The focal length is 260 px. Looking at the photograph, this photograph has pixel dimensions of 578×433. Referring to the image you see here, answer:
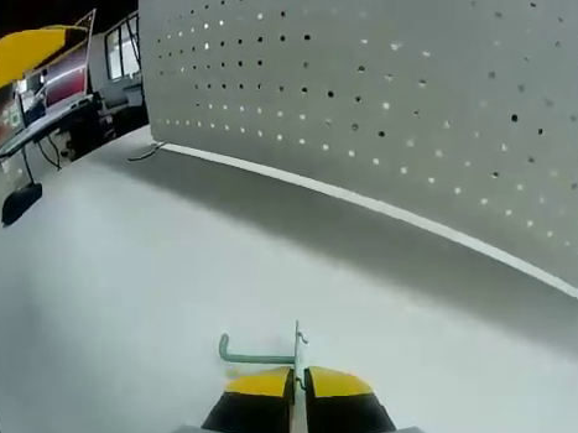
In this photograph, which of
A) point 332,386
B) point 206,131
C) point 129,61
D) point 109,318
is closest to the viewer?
point 332,386

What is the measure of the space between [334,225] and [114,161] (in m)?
0.385

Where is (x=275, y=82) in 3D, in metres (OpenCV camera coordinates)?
(-0.014, -0.132, 0.233)

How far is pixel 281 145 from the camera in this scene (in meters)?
0.269

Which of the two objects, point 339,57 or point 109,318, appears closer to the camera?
point 109,318

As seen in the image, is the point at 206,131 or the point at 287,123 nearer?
the point at 287,123

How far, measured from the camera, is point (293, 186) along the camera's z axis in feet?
0.918

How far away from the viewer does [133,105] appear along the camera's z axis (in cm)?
239.5

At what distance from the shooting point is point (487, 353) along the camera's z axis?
117mm

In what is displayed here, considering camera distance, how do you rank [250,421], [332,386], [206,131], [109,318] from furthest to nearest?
[206,131], [109,318], [332,386], [250,421]

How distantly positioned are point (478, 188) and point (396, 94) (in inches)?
4.03

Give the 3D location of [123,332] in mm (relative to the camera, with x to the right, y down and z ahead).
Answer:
(-111, 73, 135)

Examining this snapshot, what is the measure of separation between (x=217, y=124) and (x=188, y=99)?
0.061m

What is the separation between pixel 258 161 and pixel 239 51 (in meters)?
0.130

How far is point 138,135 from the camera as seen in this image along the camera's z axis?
477 millimetres

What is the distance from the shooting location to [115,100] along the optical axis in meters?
2.826

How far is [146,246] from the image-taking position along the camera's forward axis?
203 millimetres

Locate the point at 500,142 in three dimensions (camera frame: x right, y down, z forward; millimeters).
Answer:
(162, -63, 148)

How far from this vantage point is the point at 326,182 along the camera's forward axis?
26.2cm

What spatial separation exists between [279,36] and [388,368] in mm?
274

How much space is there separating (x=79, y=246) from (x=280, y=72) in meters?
0.261

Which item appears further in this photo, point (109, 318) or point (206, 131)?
point (206, 131)

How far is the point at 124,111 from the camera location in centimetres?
225.7
